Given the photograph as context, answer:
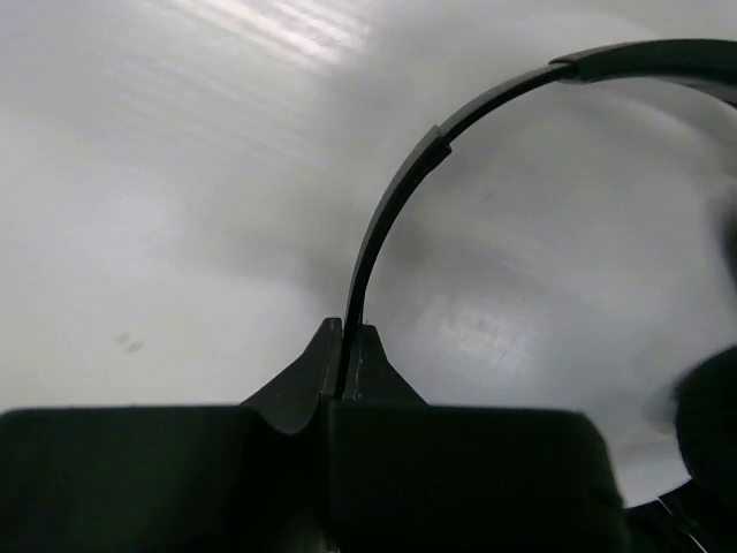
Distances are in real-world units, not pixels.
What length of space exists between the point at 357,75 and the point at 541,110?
57 mm

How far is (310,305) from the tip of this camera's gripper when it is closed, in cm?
2.3

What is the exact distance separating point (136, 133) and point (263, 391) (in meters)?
0.101

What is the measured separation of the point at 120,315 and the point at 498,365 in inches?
5.67

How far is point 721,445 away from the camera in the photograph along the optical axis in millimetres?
158

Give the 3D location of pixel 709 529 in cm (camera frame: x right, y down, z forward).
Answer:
(11.7, 8.5, 15.4)

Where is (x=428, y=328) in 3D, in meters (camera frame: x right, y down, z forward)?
(0.022, 0.018, 0.168)

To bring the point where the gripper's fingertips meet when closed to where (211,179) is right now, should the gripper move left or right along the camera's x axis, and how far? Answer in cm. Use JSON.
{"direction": "left", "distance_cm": 4.5}

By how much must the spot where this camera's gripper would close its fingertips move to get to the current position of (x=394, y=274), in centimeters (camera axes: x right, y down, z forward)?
(1.5, -1.9, 1.0)

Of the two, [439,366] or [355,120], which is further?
[439,366]

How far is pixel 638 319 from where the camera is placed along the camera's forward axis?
0.166m

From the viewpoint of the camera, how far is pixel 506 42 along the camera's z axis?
0.130 m

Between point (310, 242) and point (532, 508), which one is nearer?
point (532, 508)

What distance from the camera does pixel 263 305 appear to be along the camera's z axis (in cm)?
16.5

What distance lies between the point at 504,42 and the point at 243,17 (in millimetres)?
76

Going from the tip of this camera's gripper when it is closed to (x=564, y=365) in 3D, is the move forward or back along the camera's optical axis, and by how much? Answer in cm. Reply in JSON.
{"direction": "forward", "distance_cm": 2.5}

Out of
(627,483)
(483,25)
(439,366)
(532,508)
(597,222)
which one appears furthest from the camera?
(627,483)

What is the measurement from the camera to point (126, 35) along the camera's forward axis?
0.130 m

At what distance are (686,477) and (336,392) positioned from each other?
0.190 meters

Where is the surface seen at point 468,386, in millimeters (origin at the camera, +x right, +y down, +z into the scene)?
(39, 42, 178)

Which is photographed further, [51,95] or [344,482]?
[51,95]

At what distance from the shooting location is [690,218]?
150 mm

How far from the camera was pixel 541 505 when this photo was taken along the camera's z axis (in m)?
0.030

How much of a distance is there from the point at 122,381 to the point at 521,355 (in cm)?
15.7

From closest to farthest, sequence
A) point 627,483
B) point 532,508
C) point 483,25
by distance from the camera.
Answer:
1. point 532,508
2. point 483,25
3. point 627,483

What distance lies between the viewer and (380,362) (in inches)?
4.15

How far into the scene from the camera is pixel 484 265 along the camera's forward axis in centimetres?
15.8
